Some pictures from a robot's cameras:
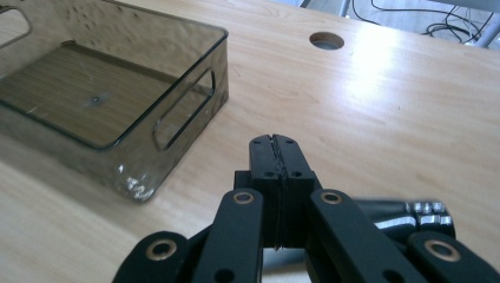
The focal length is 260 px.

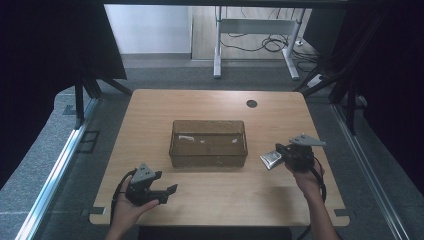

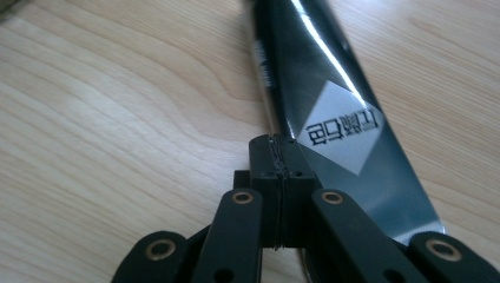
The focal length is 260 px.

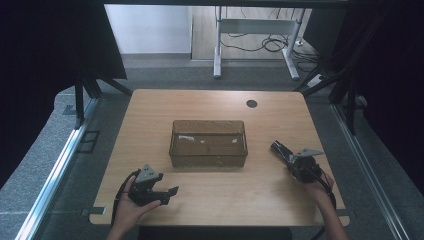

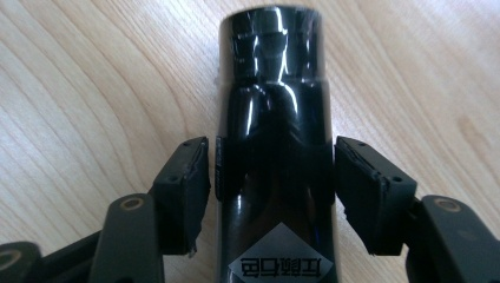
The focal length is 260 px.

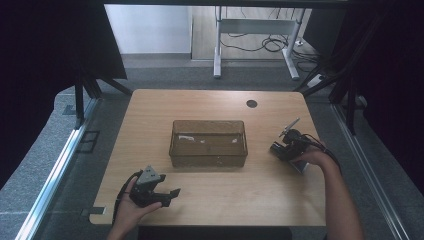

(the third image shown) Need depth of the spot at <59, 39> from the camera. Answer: The camera is 13.3cm from the spot at <59, 39>.
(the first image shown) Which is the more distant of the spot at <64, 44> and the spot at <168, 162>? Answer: The spot at <64, 44> is more distant.
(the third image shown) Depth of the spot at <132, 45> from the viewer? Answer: It's about 13.6cm away.
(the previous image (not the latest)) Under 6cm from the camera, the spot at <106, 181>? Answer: no
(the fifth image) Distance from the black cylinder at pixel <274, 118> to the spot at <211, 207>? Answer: Estimated: 4.7cm.
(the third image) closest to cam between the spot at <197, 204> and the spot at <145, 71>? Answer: I'd say the spot at <197, 204>.
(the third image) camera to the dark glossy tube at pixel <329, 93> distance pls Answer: About 11.0cm from the camera.
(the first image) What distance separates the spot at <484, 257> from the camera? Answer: It's about 18.7cm away.
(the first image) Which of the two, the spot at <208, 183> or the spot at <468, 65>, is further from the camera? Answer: The spot at <468, 65> is further away.
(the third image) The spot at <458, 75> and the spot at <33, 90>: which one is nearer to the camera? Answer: Should be the spot at <33, 90>.
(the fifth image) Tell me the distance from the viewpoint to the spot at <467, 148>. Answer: 12.4cm from the camera.
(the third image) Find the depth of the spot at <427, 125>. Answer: It's roughly 13.5cm from the lens.
